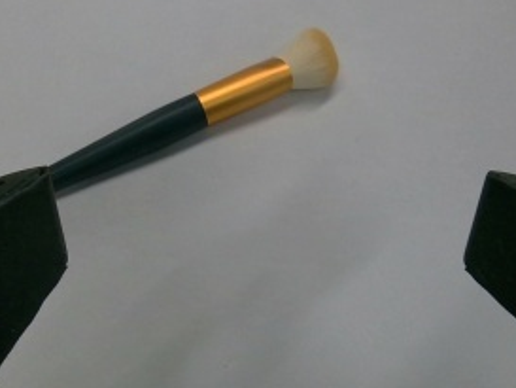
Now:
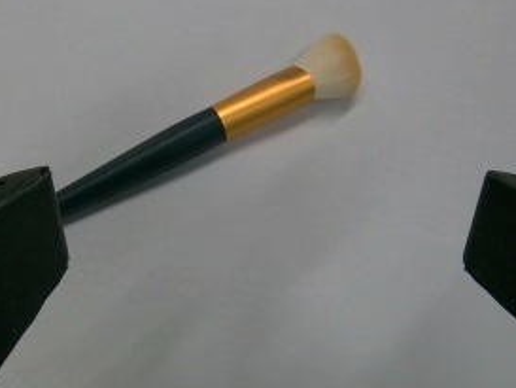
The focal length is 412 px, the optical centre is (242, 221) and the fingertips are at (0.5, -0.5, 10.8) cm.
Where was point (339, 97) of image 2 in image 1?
[317, 87]
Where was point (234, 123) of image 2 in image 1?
[214, 108]
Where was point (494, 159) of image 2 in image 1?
[474, 149]
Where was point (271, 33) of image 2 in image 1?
[255, 28]
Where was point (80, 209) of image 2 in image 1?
[65, 185]
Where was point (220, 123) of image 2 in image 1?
[201, 108]
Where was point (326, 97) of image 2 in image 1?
[304, 86]
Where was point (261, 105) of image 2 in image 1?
[241, 91]
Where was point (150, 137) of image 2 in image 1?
[134, 120]
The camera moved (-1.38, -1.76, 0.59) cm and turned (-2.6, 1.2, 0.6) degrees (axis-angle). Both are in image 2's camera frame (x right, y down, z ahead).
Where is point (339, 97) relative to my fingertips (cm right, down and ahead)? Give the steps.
Same point in image 1: (317, 87)
Lens distortion: small
With the camera's turn undone = (317, 87) rotated by (2.6, -1.2, -0.6) degrees = (308, 66)
Parallax in x = 308 - 339 = -31 px
Pixels from centre = 308 - 242 = 66 px
Depth = (focal length · move right - pixels from centre · move ahead) / parallax = (412 · (-1.38) - 66 · 0.59) / (-31) = (-568.56 - 38.94) / (-31) = -607.5 / (-31) = 19.6 cm
Right of the camera = (x - centre x) · depth / focal length = (339 - 242) · 19.6 / 412 = 4.6 cm
Down from the camera = (y - centre y) · depth / focal length = (97 - 221) · 19.6 / 412 = -5.9 cm
Offset = (right, down, depth) - fingertips = (4.6, -5.9, 19.6) - (0.5, -0.5, 10.8) = (4.1, -5.4, 8.8) cm
Would closing now pinch that exact spot? no
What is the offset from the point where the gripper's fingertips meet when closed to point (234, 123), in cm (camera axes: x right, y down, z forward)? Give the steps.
Same point in image 1: (214, 108)
Lens distortion: small
With the camera's turn undone = (214, 108) rotated by (2.6, -1.2, -0.6) degrees = (204, 88)
Parallax in y = 88 - 123 = -35 px
Pixels from centre = 88 - 221 = -133 px
Depth = (focal length · move down - pixels from centre · move ahead) / parallax = (412 · (-1.76) - (-133) · 0.59) / (-35) = (-725.12 - (-78.47)) / (-35) = -646.65 / (-35) = 18.5 cm
Right of the camera = (x - centre x) · depth / focal length = (234 - 242) · 18.5 / 412 = -0.4 cm
Down from the camera = (y - centre y) · depth / focal length = (123 - 221) · 18.5 / 412 = -4.4 cm
Offset = (right, down, depth) - fingertips = (-0.4, -4.4, 18.5) - (0.5, -0.5, 10.8) = (-0.9, -3.9, 7.7) cm
Would closing now pinch that exact spot? no
